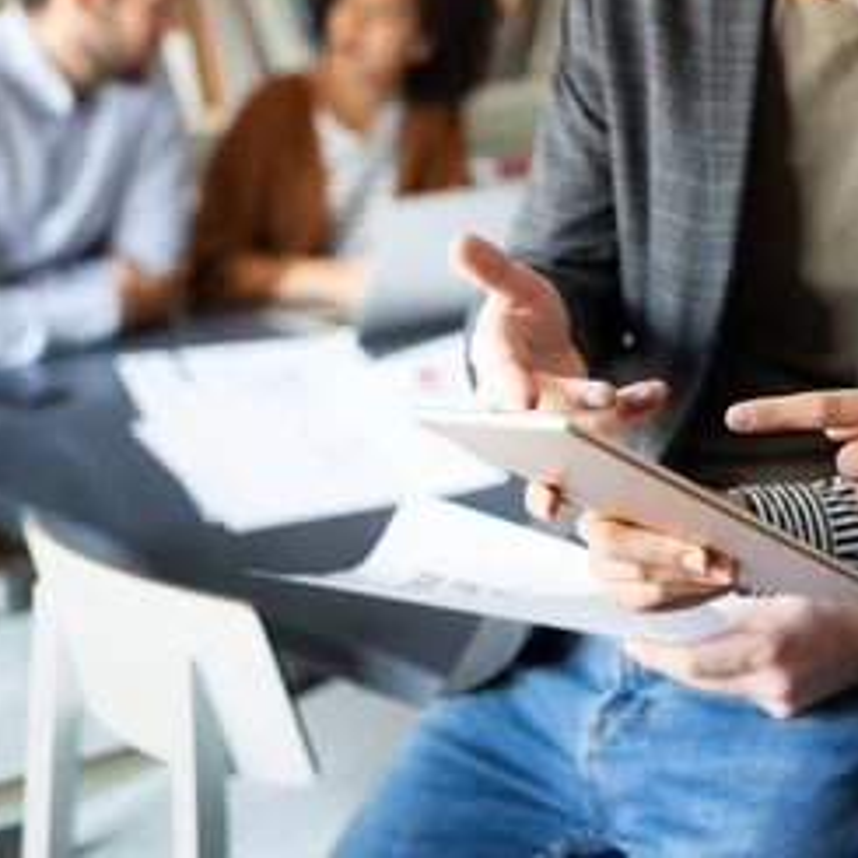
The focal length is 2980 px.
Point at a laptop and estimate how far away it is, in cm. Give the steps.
Location: (429, 257)
Endpoints: (358, 334), (495, 183)
Span in the image = √((495 − 358)² + (334 − 183)²) = 204 px
Real span ≈ 18.9 cm
Distance from the camera = focal length × real span / span in the image = 2980 × 18.9 / 204 = 276.1 cm
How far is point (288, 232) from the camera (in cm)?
349.1
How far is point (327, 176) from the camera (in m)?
3.542
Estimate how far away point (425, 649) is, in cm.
198.6
